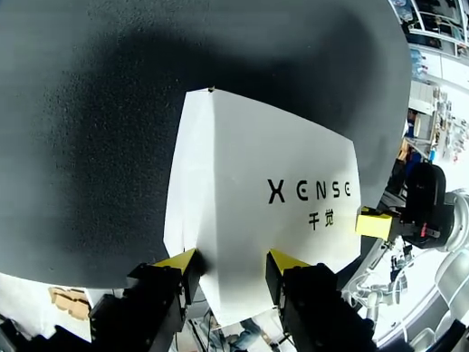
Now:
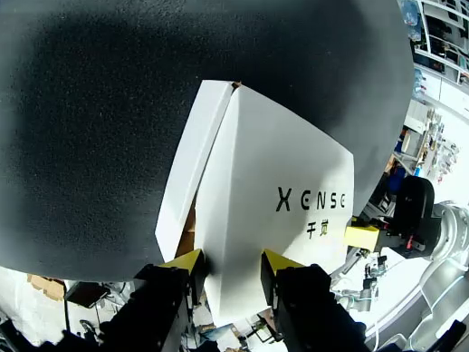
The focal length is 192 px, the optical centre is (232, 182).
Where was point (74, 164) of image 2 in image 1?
[77, 172]
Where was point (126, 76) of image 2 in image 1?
[113, 89]
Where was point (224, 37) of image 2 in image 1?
[197, 40]
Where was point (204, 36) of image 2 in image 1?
[178, 43]
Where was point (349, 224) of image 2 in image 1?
[359, 213]
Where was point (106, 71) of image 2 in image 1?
[96, 86]
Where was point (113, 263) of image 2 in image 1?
[122, 268]
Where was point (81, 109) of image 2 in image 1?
[78, 122]
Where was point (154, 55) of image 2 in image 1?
[135, 67]
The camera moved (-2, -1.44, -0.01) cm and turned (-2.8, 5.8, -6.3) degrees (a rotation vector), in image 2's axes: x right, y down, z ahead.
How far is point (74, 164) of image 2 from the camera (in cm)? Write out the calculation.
In image 1: (77, 172)
Lens distortion: too large to triangulate
Depth: about 10.1 cm
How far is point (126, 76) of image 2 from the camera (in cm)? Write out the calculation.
In image 1: (113, 89)
Lens distortion: too large to triangulate
Depth: about 9.4 cm
